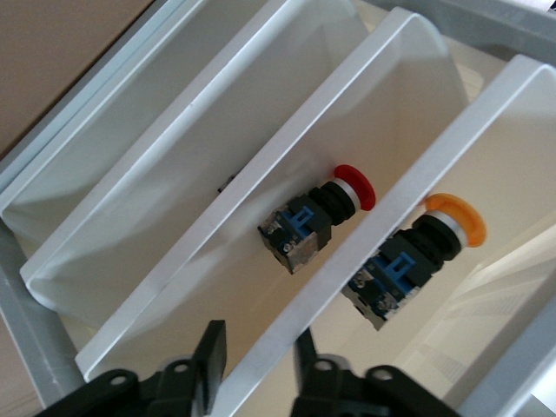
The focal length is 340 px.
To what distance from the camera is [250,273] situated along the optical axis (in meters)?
0.233

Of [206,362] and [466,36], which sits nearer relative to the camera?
[206,362]

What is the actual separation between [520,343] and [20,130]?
0.305 meters

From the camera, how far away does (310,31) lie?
0.730ft

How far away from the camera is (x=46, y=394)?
150mm

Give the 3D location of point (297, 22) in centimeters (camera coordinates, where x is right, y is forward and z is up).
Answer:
(1.1, 21.1, 12.0)

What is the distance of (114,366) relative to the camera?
175mm

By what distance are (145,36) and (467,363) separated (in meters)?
0.276

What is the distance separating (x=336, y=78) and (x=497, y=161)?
119 millimetres

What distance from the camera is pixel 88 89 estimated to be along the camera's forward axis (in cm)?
23.2

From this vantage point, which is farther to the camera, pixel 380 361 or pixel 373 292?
pixel 380 361

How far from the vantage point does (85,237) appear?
0.654 feet

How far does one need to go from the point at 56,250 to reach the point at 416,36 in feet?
0.767

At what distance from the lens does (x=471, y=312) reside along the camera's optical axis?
9.10 inches

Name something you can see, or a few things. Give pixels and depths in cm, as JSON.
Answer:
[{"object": "yellow-orange button", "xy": [434, 239], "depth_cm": 19.1}, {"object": "drawer", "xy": [261, 347], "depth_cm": 14.4}]

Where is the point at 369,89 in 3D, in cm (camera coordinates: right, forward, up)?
(5.1, 19.2, 7.0)

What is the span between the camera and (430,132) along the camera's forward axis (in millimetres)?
240

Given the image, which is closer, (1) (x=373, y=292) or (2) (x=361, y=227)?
(2) (x=361, y=227)
